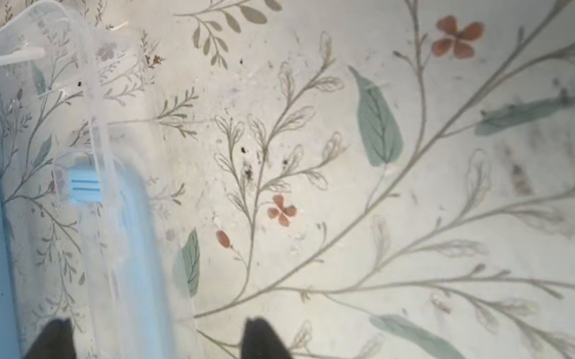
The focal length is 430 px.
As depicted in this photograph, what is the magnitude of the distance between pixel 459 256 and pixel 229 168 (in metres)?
0.089

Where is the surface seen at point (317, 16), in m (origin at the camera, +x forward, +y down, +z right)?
(0.175, -0.061, 0.012)

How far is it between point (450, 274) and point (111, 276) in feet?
0.536

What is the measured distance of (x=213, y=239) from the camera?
21.2 centimetres

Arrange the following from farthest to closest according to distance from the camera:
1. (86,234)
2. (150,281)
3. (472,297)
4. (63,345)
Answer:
(86,234) → (150,281) → (472,297) → (63,345)

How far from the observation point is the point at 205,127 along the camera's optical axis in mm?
203

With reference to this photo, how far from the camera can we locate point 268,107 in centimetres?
18.9

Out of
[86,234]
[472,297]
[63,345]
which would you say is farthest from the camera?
[86,234]

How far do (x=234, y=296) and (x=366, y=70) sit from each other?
110 millimetres

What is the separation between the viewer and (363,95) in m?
0.173

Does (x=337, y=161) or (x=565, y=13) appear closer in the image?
(x=565, y=13)

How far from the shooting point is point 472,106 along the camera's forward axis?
0.161 metres

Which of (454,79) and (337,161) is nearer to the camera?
(454,79)

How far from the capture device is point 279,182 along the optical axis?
0.193 m

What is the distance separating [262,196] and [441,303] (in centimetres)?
7.0

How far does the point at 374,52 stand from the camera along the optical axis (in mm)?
169

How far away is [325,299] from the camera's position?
0.630 feet

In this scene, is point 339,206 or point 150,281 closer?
point 339,206

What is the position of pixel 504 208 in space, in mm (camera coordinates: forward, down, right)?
(163, 6, 64)

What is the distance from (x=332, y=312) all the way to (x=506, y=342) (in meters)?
0.054

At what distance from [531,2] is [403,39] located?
35 mm

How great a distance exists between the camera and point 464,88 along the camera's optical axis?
0.528 feet

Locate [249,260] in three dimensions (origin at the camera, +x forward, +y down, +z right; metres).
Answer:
(0.204, 0.033, -0.019)
